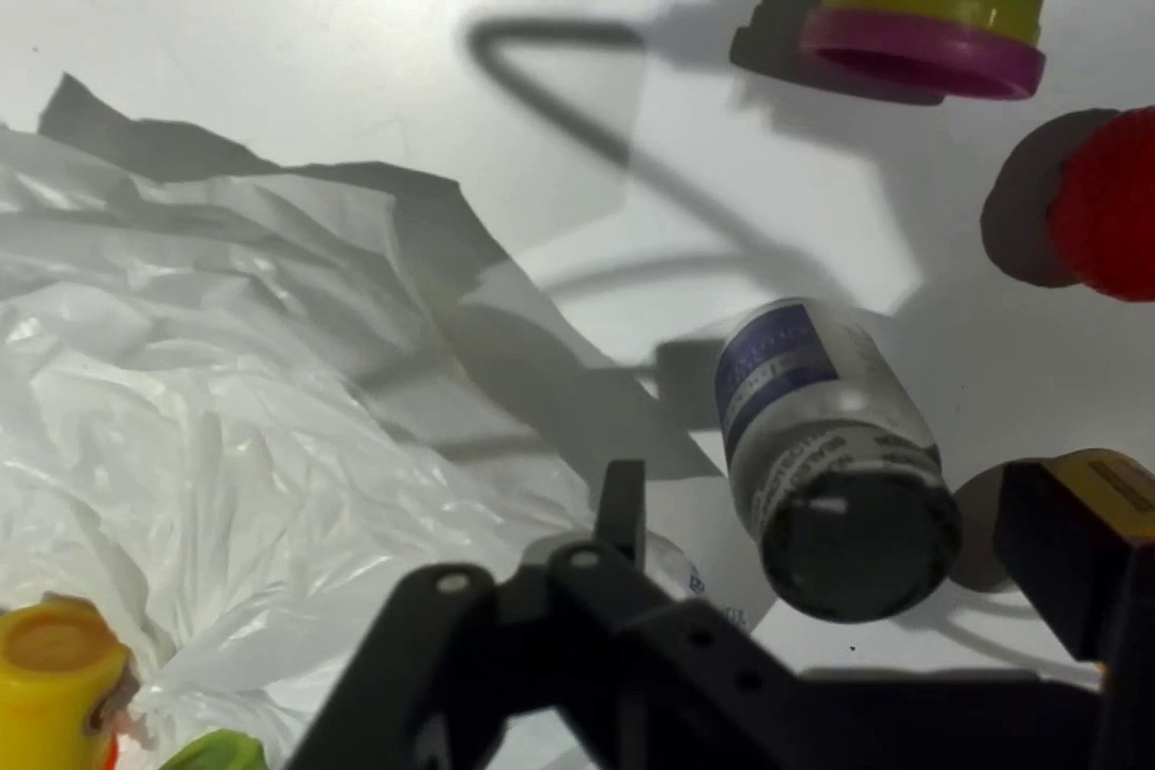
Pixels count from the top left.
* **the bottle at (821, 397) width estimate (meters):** 0.045
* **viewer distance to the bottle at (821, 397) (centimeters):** 16.8
